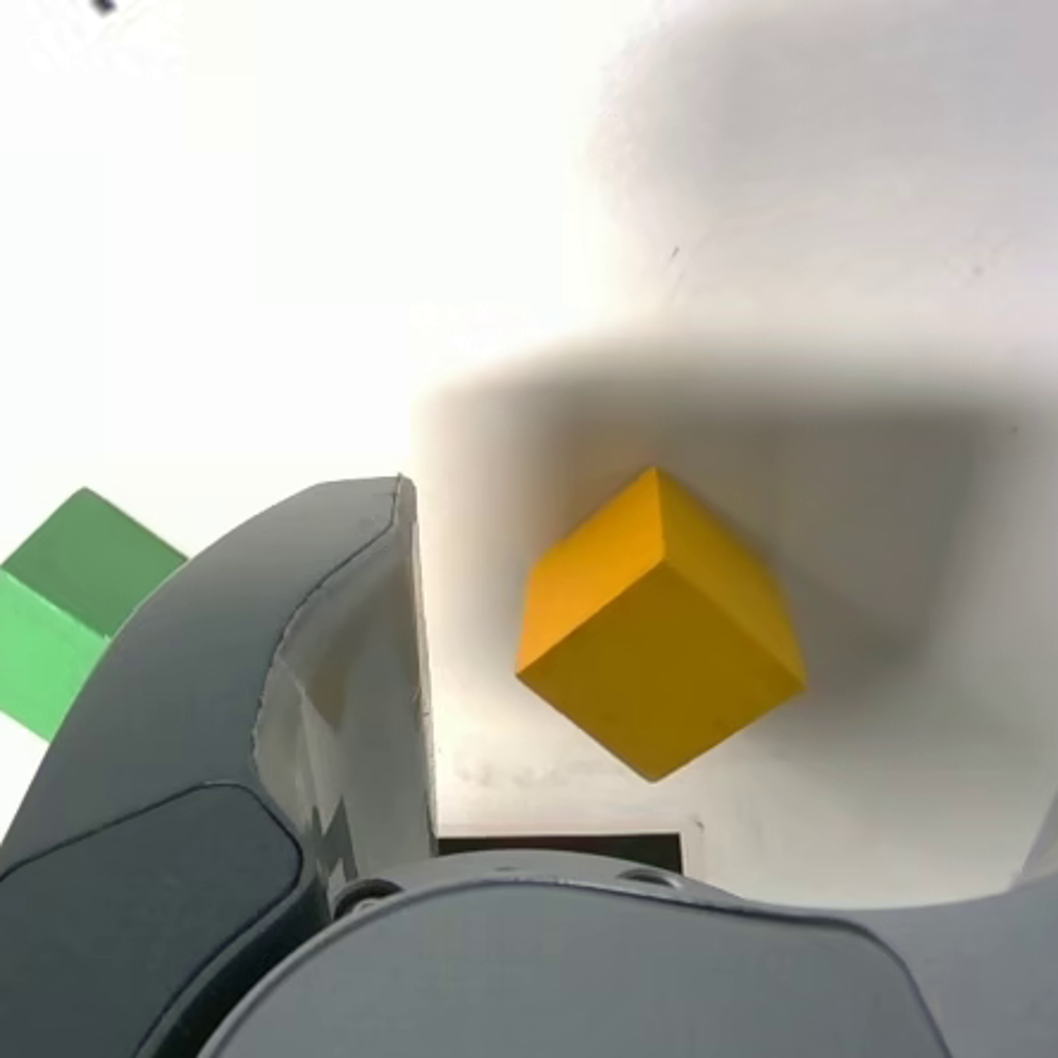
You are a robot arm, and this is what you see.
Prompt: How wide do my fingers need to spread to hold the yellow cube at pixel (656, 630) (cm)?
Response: About 5.5 centimeters.

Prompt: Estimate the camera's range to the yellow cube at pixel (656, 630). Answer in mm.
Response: About 176 millimeters from the camera.

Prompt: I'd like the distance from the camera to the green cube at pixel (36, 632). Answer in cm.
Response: The green cube at pixel (36, 632) sits about 20.5 centimeters away.

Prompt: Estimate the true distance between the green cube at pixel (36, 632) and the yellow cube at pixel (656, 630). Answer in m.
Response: Close to 0.132 meters.

